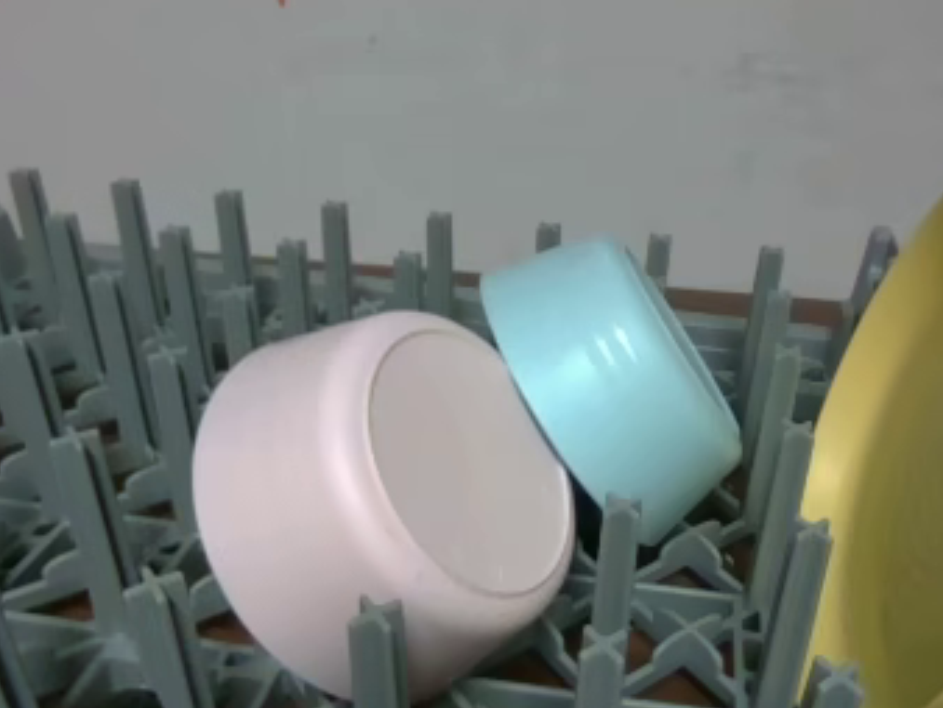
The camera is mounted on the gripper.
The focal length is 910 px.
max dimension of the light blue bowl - 10.0cm
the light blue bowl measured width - 5.5cm
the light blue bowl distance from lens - 28.3cm
